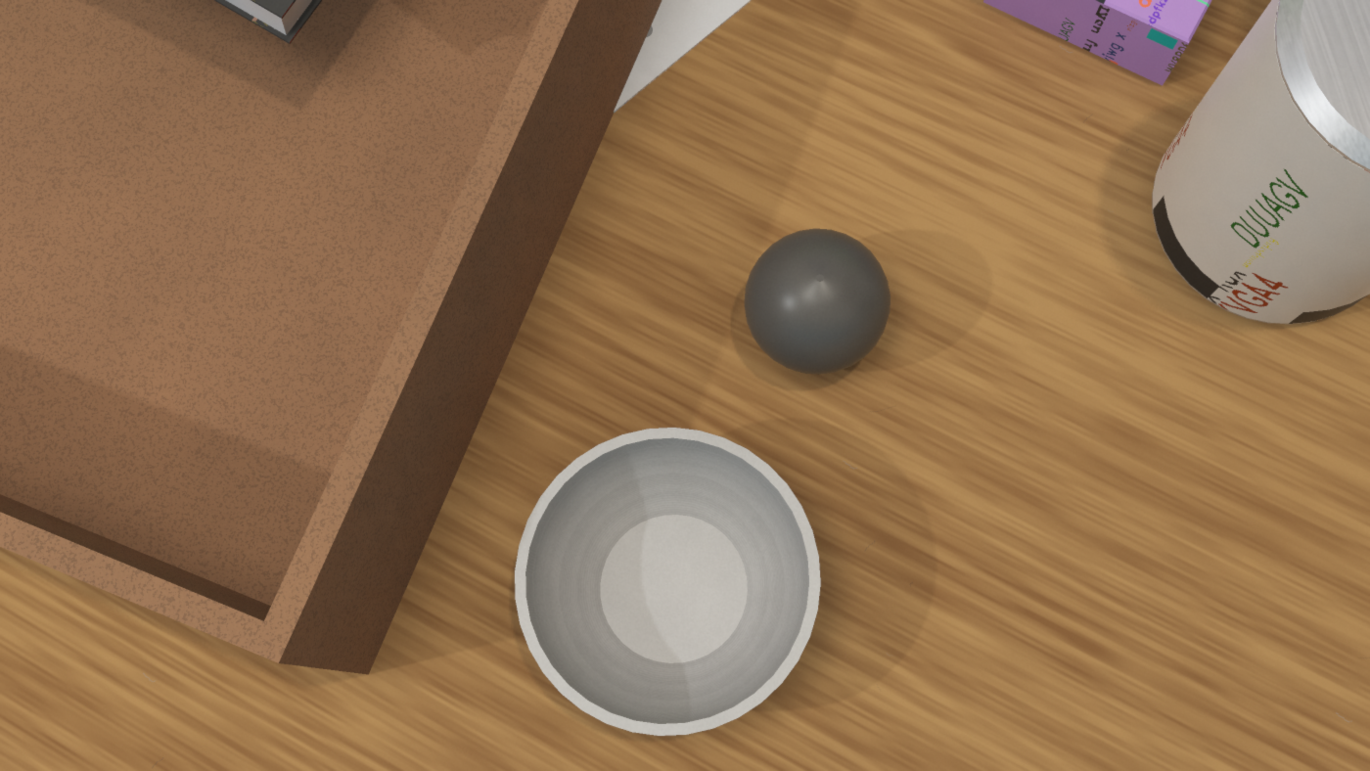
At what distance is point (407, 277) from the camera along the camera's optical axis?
41.7 cm

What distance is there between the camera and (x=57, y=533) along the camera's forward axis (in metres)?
0.334

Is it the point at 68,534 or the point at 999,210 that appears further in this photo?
the point at 999,210

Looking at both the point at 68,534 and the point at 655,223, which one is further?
the point at 655,223

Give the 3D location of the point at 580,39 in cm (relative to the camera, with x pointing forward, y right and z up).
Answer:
(37.0, -2.9, 9.7)

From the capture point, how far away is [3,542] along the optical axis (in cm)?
32.8

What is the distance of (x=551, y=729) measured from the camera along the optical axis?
1.254 feet

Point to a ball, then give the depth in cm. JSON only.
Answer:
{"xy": [817, 301], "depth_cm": 36.6}

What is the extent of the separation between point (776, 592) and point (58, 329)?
0.794 ft

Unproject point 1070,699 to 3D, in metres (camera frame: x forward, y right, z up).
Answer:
(0.376, 0.110, -0.090)

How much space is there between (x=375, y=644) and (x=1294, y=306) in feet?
0.931

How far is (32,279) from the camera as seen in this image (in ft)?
1.390

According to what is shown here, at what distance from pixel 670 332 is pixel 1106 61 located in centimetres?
16.6

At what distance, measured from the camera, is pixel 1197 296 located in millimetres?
404

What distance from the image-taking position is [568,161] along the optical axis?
0.400m

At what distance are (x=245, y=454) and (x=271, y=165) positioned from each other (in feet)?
0.314

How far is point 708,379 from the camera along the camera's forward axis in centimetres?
40.6
